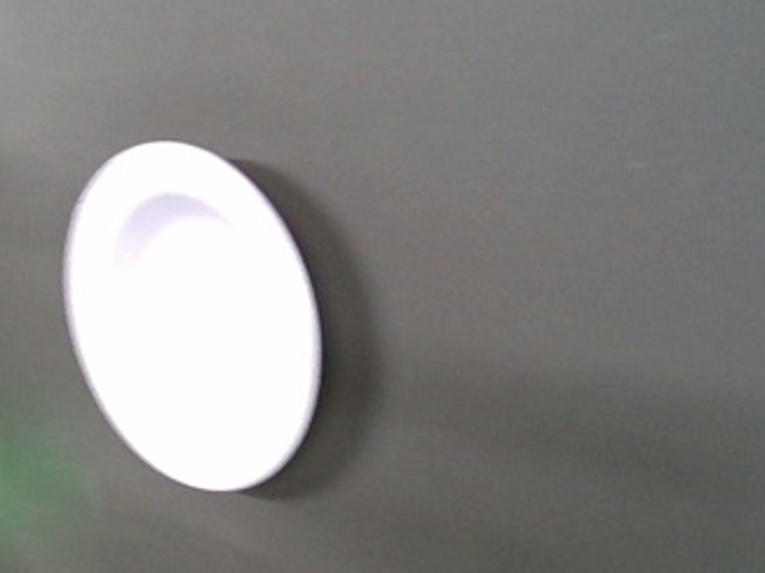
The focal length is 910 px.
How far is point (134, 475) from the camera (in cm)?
69.3
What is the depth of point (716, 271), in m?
0.387
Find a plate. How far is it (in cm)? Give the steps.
Position in the image: (191, 308)
Edges: (136, 147), (249, 485)
Size in pixels = √((249 − 136)² + (485 − 147)²) = 356 px
Actual size ≈ 21.7 cm
Depth = focal length × actual size ÷ size in pixels = 910 × 21.7 ÷ 356 = 55.5 cm
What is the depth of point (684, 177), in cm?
38.6
